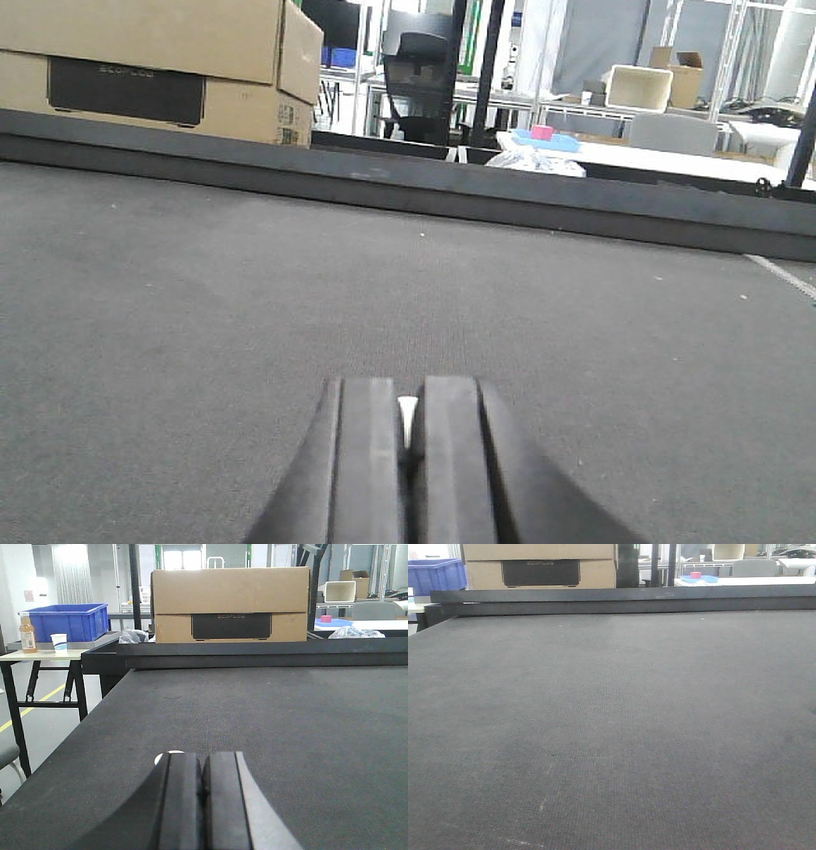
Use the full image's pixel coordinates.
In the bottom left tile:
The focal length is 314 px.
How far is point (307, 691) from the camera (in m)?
0.73
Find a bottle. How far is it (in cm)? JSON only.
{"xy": [27, 633], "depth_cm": 135.9}
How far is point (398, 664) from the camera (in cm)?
92.2
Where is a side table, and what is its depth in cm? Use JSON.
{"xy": [38, 654], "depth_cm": 134.0}
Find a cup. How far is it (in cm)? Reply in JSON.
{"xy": [59, 642], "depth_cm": 134.1}
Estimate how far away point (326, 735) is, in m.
0.51
